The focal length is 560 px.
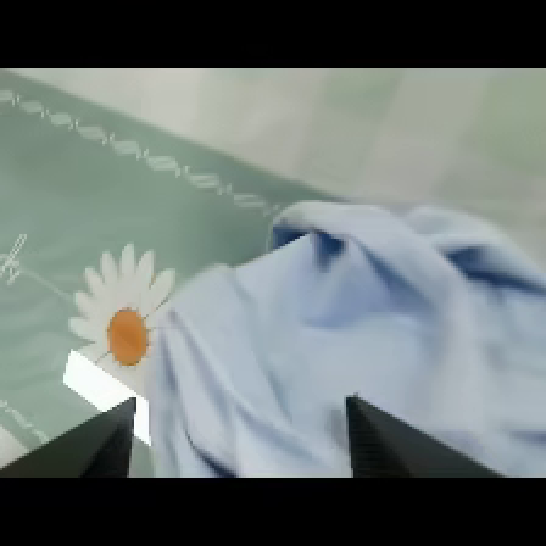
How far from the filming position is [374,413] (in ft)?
0.582

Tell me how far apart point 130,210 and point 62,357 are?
0.451 ft

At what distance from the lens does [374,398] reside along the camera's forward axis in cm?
30.4

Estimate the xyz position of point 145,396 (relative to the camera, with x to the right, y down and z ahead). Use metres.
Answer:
(-0.065, 0.066, 0.396)

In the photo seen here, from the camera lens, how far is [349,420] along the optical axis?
0.191m

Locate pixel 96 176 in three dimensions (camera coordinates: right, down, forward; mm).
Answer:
(-103, -93, 410)

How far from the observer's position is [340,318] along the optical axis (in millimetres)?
310

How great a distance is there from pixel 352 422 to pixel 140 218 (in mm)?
250

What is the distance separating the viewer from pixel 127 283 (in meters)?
0.400

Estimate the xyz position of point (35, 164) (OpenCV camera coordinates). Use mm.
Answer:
(-160, -111, 445)

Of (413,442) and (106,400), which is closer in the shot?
(413,442)

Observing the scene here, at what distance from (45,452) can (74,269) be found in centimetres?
30.2

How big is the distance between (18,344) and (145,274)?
157 mm

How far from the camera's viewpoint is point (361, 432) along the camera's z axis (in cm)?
17.7

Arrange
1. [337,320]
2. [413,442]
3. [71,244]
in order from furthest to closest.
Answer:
[71,244], [337,320], [413,442]

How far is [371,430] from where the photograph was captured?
169 mm

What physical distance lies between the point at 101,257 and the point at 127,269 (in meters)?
0.029

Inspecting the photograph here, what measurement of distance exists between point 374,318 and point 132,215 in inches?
7.33

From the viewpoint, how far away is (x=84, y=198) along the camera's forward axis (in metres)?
0.419

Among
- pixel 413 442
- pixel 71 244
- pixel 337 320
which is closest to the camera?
pixel 413 442

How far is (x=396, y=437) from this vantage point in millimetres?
157

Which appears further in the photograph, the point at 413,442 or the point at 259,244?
the point at 259,244
